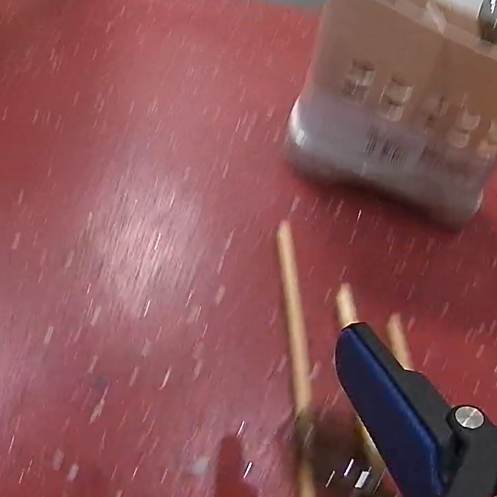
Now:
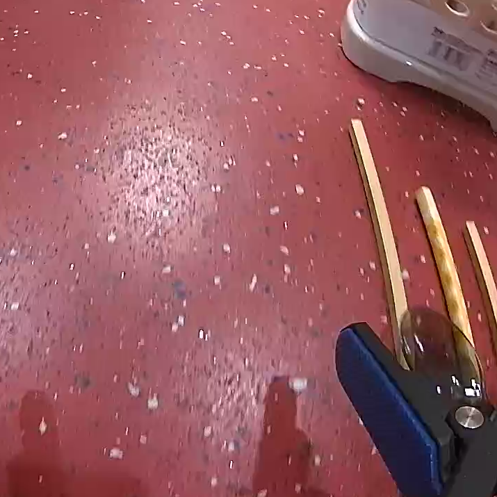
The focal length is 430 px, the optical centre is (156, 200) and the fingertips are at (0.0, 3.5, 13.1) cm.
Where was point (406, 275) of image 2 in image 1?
[315, 374]
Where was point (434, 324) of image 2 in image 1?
[336, 415]
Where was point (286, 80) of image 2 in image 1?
[223, 185]
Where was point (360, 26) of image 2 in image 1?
[298, 129]
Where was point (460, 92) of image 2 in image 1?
[395, 189]
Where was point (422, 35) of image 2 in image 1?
[356, 136]
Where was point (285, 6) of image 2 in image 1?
[235, 107]
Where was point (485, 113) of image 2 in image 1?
[422, 207]
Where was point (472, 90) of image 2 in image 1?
[407, 186]
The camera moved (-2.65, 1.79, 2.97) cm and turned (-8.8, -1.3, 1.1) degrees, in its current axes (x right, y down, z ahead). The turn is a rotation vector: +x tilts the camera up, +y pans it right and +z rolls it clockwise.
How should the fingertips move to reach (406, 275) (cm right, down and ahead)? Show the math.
Same point in image 1: (315, 374)
Lens distortion: too large to triangulate
Estimated depth: about 16.0 cm
Right of the camera: about 10.8 cm
Down from the camera: about 3.2 cm
From the fingertips = (right, down, depth) - fingertips = (10.8, 3.2, 16.0) - (0.0, 3.5, 13.1) = (10.8, -0.3, 2.9) cm
Between the fingers? no
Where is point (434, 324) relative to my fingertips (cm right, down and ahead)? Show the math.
Same point in image 1: (336, 415)
Lens distortion: too large to triangulate
Estimated depth: about 14.0 cm
Right of the camera: about 11.1 cm
Down from the camera: about 4.9 cm
From the fingertips = (right, down, depth) - fingertips = (11.1, 4.9, 14.0) - (0.0, 3.5, 13.1) = (11.1, 1.4, 0.9) cm
Between the fingers? no
